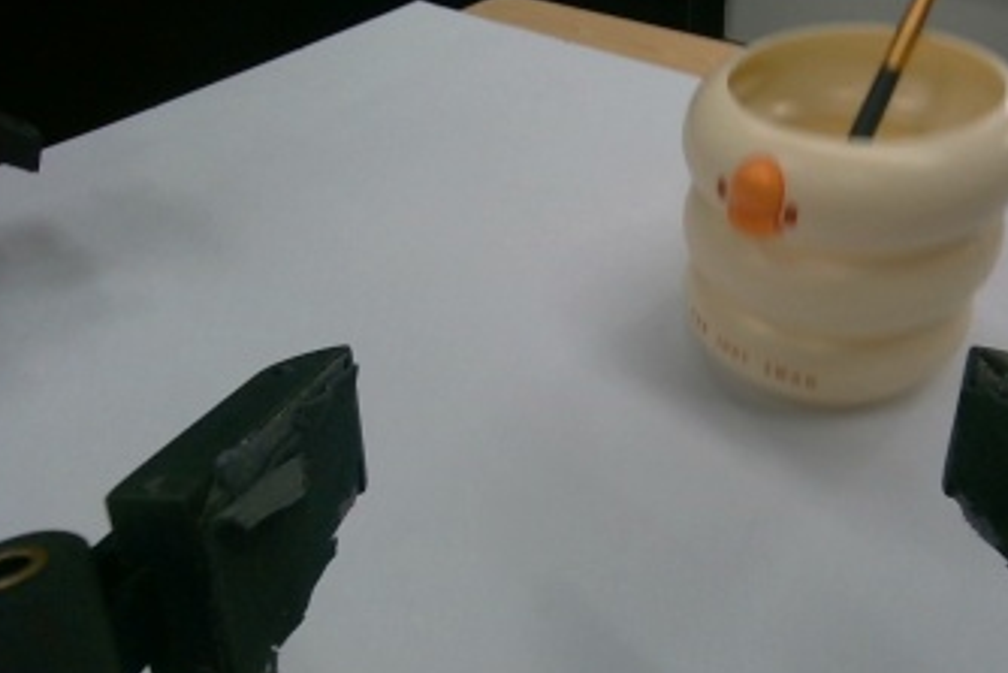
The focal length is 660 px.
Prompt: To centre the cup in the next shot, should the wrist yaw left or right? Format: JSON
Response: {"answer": "right"}

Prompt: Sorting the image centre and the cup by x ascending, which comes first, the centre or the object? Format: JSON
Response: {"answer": "the centre"}

